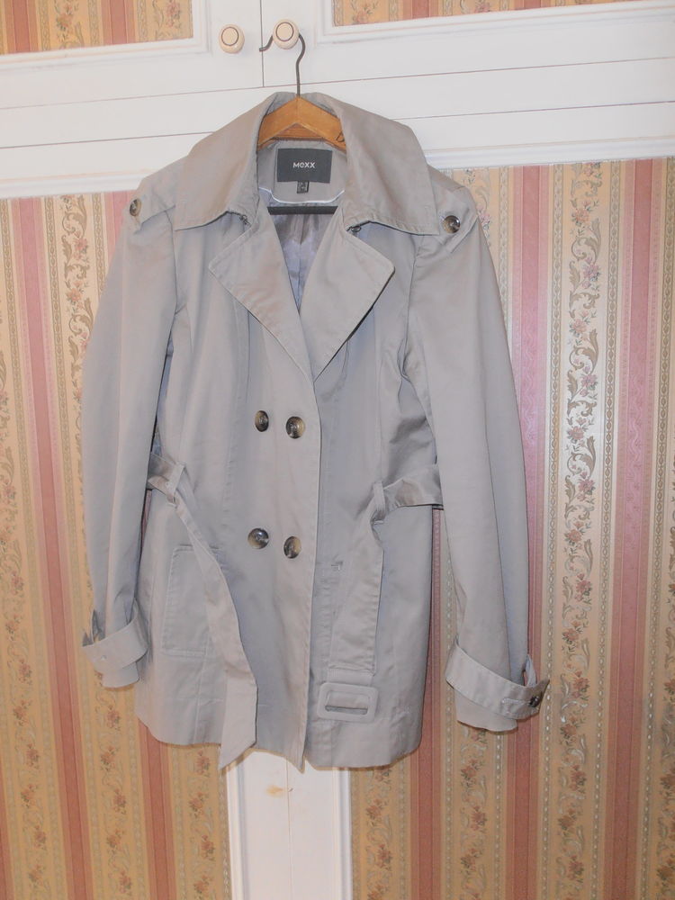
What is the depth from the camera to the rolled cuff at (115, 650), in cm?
85.3
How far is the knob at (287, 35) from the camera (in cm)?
76.4
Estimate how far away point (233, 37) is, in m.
0.758
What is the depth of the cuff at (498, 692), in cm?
79.6
